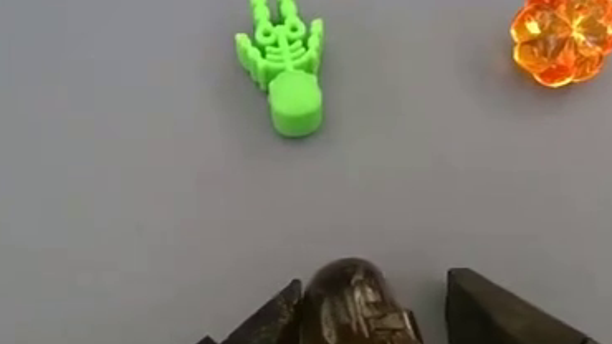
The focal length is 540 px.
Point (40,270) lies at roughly 4.4 inches from the camera.
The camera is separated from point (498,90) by 5.0 inches.
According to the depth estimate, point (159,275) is 4.4 inches from the camera.
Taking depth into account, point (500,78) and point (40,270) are 4.4 inches apart.
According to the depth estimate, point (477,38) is 5.2 inches from the camera.
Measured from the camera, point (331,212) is 4.6 inches away.
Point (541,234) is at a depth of 4.5 inches.
